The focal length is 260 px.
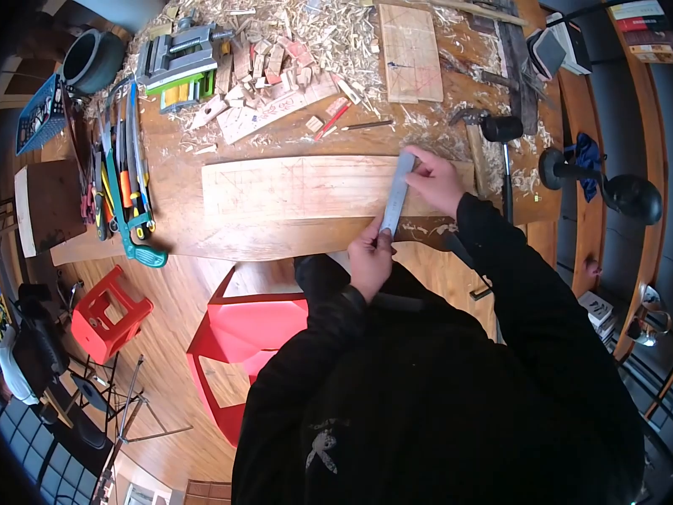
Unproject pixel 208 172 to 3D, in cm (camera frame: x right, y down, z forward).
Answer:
(-24.7, -15.0, 43.4)

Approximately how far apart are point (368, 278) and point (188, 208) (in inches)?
15.07

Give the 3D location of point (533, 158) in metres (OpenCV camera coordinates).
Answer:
(0.486, -0.235, 0.475)

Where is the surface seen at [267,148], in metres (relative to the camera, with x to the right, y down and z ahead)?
(-0.130, -0.190, 0.439)

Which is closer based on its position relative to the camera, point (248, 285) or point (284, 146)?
point (284, 146)

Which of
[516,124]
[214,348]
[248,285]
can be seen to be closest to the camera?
[516,124]

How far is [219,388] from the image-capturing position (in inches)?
57.03

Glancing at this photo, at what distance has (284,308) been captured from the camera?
880 mm

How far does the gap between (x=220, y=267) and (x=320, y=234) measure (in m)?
0.958

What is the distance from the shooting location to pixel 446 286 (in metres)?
1.383

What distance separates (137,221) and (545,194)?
0.982 metres

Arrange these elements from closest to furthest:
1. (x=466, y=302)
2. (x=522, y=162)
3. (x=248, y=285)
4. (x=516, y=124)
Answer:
(x=516, y=124) < (x=522, y=162) < (x=248, y=285) < (x=466, y=302)

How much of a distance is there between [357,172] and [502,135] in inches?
12.37

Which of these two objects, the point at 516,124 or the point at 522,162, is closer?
the point at 516,124

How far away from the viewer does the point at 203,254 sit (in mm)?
496

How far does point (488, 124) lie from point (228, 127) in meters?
0.510

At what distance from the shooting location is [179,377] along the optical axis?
1477 mm

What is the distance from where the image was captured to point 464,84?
42.0cm

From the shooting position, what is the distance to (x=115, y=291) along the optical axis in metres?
1.057

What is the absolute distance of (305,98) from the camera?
0.408 meters

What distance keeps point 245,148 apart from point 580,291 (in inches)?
58.99

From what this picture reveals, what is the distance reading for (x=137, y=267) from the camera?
1.210 meters
